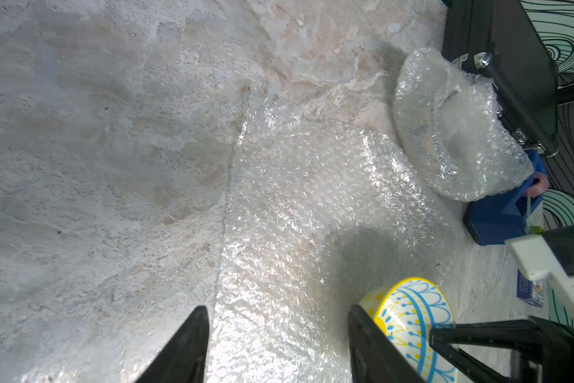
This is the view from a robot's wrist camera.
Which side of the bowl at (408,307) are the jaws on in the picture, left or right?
Left
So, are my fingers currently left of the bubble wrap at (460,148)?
Yes
